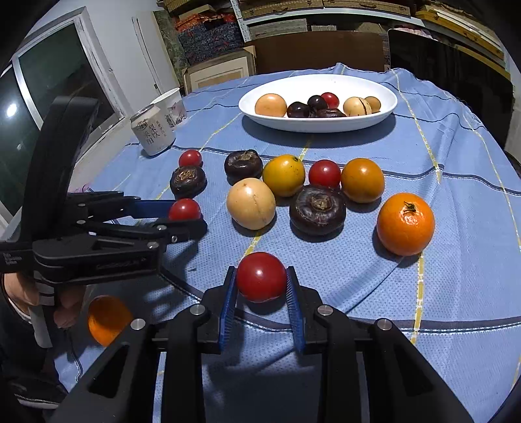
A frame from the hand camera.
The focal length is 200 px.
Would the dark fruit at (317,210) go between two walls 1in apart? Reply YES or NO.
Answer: NO.
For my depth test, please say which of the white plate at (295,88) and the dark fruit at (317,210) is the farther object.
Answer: The white plate.
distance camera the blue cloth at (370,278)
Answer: 4.6in.
